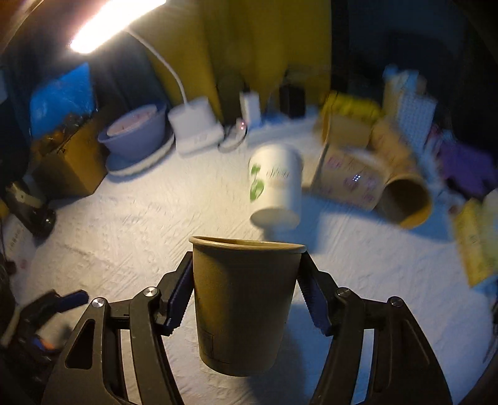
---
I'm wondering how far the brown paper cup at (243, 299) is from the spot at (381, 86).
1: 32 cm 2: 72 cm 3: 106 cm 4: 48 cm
4
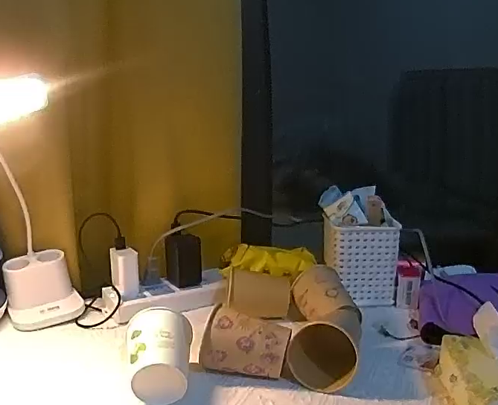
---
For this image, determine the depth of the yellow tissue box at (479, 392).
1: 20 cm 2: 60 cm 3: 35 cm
3
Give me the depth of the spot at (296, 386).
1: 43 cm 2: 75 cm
1
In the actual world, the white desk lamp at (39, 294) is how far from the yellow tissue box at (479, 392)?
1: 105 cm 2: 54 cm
2
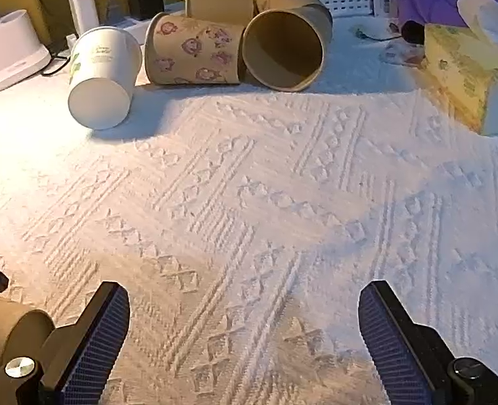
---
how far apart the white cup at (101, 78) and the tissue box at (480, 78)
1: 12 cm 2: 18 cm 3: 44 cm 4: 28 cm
4
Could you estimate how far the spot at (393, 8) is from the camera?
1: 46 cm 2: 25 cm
1
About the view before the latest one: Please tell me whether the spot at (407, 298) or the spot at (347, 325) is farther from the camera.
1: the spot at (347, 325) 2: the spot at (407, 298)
2
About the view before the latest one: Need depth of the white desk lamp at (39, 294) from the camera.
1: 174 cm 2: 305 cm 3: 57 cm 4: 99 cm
3
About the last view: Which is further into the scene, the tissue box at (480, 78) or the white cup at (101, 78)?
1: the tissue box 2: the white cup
2
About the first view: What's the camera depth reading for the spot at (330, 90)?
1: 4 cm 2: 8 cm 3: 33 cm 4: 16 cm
3
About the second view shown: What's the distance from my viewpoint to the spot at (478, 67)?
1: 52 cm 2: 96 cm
2
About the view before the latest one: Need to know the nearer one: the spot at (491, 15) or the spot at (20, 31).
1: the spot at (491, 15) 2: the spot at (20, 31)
2
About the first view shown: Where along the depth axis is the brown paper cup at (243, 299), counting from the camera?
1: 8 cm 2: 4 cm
1
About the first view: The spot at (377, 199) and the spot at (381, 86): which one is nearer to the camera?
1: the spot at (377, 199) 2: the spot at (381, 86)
1
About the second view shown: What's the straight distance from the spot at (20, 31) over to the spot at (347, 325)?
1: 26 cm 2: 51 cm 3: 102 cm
2
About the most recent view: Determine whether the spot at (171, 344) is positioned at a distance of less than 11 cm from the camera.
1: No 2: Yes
1
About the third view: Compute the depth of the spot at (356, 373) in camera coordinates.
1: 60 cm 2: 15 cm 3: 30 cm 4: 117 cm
2
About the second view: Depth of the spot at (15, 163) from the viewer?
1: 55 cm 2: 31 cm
1
